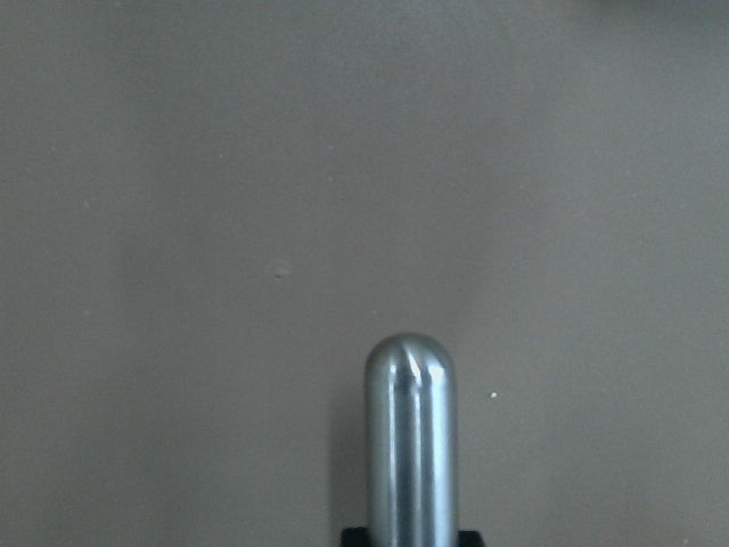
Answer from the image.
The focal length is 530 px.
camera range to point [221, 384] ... 20.2 cm
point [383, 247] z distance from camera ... 19.8 cm
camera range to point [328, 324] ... 20.0 cm
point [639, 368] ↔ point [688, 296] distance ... 3.4 cm
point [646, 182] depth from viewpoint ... 20.1 cm
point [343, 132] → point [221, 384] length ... 10.6 cm
